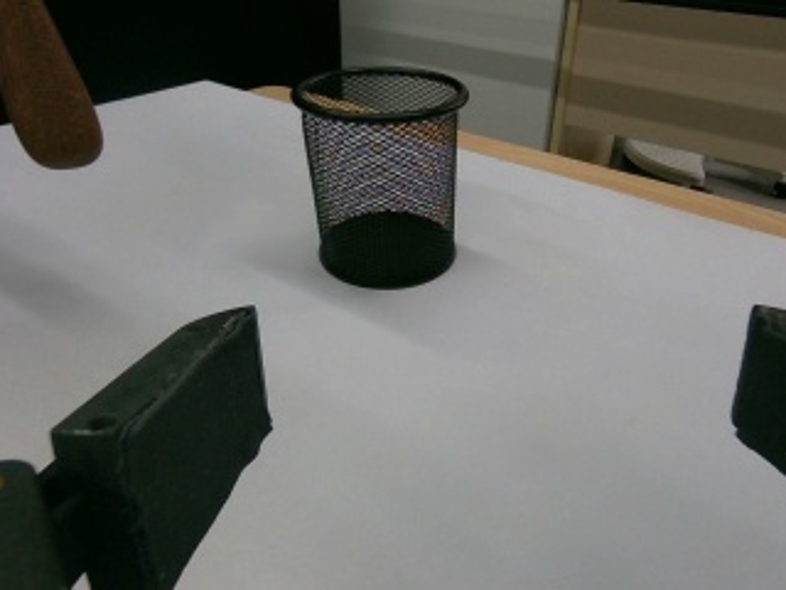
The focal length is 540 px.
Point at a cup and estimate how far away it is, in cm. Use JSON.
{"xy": [381, 175], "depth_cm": 26.2}
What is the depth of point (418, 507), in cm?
19.0
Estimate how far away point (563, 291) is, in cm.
30.5
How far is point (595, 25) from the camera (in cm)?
133.5
